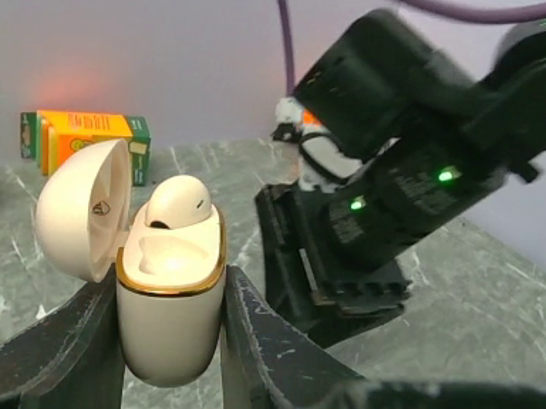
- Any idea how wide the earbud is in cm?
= 1.5
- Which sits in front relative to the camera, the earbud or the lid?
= lid
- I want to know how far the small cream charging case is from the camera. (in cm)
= 11.5
